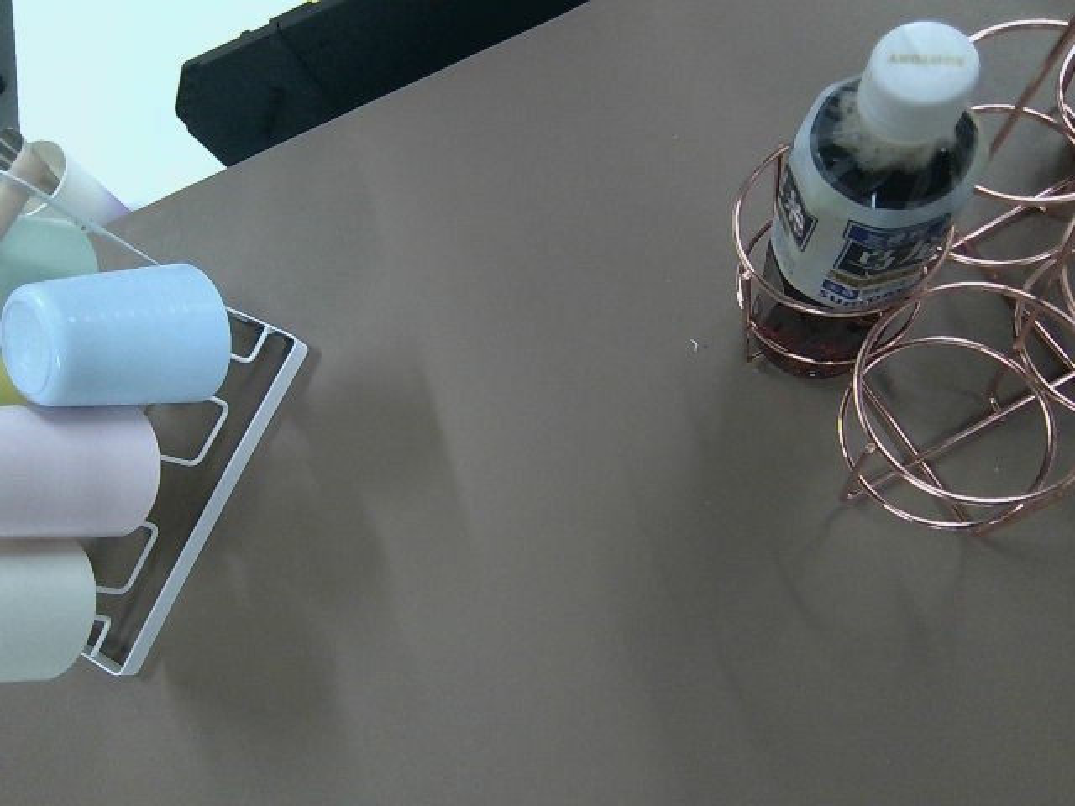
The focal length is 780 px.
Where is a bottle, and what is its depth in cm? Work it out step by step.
Pixel: (886, 158)
Edge pixels: (788, 154), (945, 240)
Apparent size = sqrt((945 - 788)^2 + (240 - 154)^2) = 179 px
Physical size: about 6.1 cm
Distance = focal length * physical size / apparent size = 780 * 6.1 / 179 = 26.6 cm
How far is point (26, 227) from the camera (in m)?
0.434
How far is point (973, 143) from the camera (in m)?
0.246
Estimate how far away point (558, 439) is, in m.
0.444
